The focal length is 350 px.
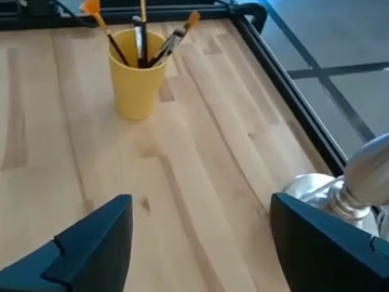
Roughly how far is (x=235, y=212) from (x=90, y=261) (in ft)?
1.287

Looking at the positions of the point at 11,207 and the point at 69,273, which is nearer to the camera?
the point at 69,273

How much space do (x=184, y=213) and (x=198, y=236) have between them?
0.033 metres

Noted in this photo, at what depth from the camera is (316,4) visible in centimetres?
260.7

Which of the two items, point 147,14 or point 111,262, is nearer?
point 111,262

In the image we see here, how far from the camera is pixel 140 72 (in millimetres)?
426

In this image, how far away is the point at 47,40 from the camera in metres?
0.576

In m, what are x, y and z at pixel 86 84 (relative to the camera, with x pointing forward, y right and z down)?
(0.530, -0.166, -0.093)

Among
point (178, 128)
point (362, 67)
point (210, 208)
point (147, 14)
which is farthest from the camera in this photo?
point (362, 67)

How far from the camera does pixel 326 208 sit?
0.404 meters

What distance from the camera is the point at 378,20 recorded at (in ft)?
8.578

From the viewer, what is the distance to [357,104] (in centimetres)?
197.6

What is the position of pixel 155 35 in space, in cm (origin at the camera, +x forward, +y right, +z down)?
(46.6, -5.3, -14.6)

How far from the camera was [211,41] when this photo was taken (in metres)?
0.660

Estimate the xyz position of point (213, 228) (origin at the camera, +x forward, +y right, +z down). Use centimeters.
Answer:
(42.7, 2.2, 10.0)

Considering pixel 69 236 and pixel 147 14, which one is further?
pixel 147 14

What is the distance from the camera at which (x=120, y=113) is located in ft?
1.653

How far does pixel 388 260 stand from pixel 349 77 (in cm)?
227.4

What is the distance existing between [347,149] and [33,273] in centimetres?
185.1

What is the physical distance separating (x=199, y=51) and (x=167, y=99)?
141mm

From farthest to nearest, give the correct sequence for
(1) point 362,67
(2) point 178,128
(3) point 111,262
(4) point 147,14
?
(1) point 362,67, (4) point 147,14, (2) point 178,128, (3) point 111,262

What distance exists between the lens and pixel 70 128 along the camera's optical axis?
474 millimetres

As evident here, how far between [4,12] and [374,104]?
6.362ft
